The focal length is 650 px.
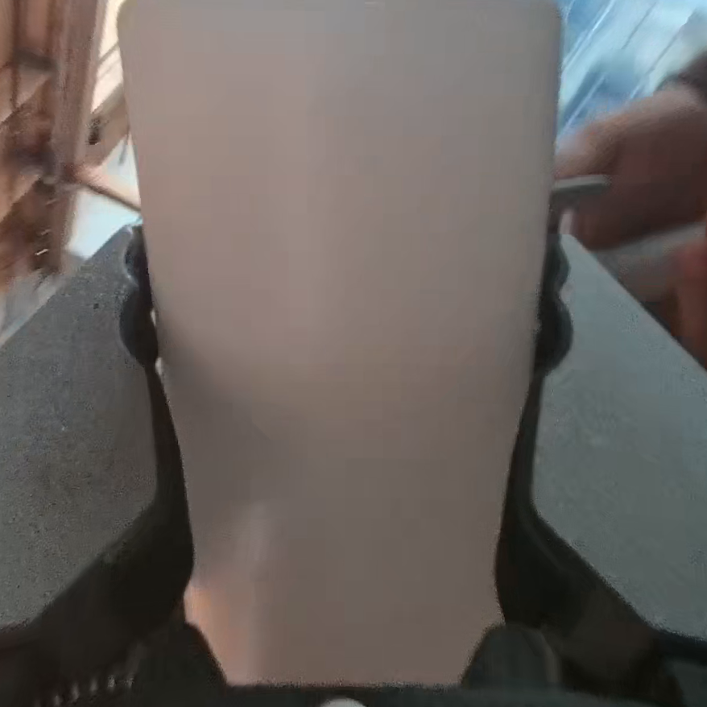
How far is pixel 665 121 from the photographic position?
9.15 inches

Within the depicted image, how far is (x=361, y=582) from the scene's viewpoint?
0.116m

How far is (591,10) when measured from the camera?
1.687ft

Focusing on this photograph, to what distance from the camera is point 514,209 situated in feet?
0.306

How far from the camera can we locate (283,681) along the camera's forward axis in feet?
0.412

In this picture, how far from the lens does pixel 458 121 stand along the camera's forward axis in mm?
83
